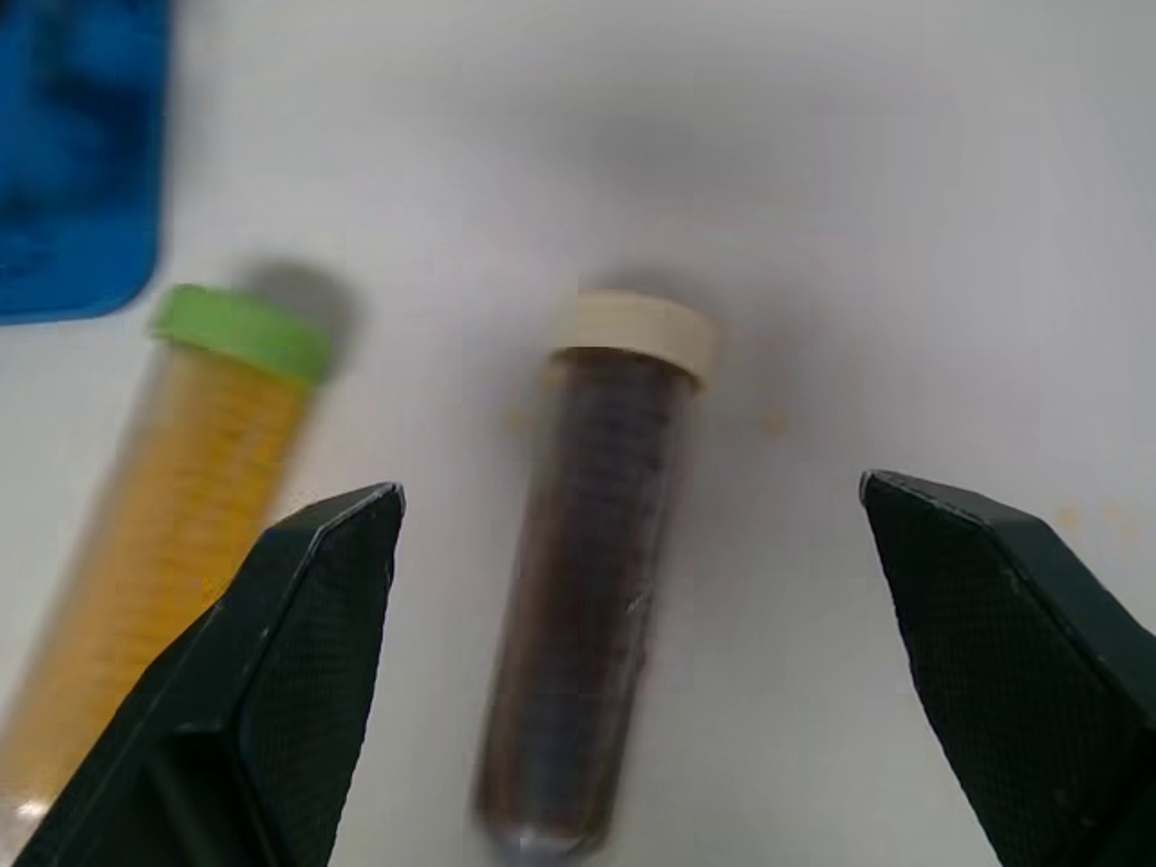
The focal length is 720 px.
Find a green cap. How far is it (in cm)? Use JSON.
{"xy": [239, 326], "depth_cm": 14.6}
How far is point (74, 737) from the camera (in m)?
0.137
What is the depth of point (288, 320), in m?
0.150
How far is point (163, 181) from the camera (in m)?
0.178
